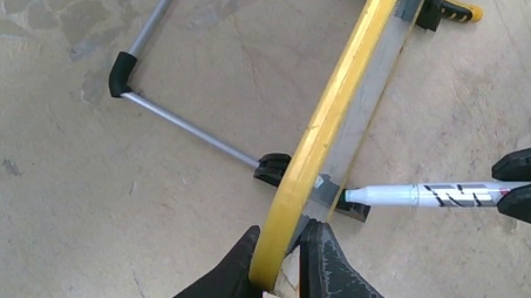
Subtracting the camera distance of the grey metal rod at (131, 96) from that of the marker at (476, 194), is the result negative or positive?
negative
If a robot cleared objects in order of distance from the camera, farthest first, would the grey metal rod at (131, 96) be cleared before the marker at (476, 194)?
yes
Sweeping your eyes across the image from left to right, which do you reach first, the marker at (476, 194) or the grey metal rod at (131, 96)?
the grey metal rod
Which image half, right or left, should the arm drop a lid in so it is on the other side from the marker at (476, 194)?
left
